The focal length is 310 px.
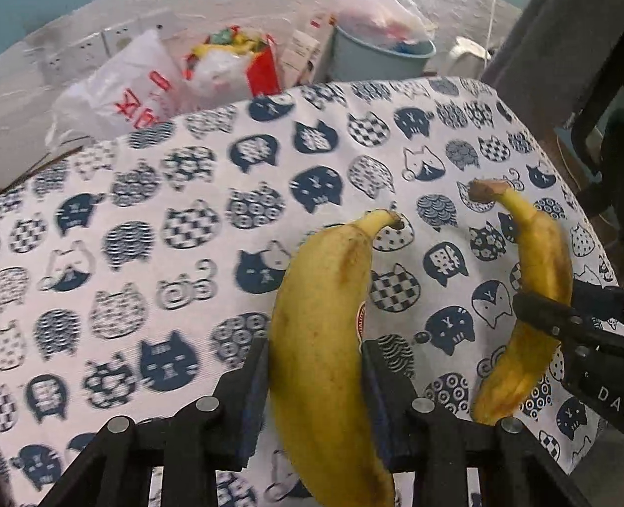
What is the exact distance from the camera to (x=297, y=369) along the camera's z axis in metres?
0.10

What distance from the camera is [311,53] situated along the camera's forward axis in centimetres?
59.1

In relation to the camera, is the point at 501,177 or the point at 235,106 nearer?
the point at 235,106

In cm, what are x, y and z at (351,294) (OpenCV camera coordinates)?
(1.6, 1.7, 12.2)

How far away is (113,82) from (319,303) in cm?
62.4

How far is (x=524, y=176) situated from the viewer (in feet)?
0.85

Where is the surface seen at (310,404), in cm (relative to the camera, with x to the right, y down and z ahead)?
(-0.1, 5.3, 9.7)

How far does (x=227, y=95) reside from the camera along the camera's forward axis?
19.19 inches

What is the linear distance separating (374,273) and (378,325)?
0.04 meters

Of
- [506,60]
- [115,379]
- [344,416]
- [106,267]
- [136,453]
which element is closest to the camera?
[136,453]

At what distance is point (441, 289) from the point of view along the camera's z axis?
21.0 centimetres

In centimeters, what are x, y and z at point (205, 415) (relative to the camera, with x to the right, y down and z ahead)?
(-2.9, 4.4, 7.0)

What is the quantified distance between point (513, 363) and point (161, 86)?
0.71 metres

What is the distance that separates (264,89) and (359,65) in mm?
218

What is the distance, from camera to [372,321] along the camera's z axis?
0.20 metres

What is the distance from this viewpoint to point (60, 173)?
184mm

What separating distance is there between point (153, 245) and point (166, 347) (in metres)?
0.07

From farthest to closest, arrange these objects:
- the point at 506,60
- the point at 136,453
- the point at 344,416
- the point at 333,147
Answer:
the point at 506,60 > the point at 333,147 > the point at 344,416 > the point at 136,453

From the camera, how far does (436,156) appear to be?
10.27 inches

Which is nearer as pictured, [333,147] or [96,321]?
[96,321]

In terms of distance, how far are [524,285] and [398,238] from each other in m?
0.10

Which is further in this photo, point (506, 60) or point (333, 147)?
point (506, 60)

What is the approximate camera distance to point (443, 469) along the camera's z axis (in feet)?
0.17
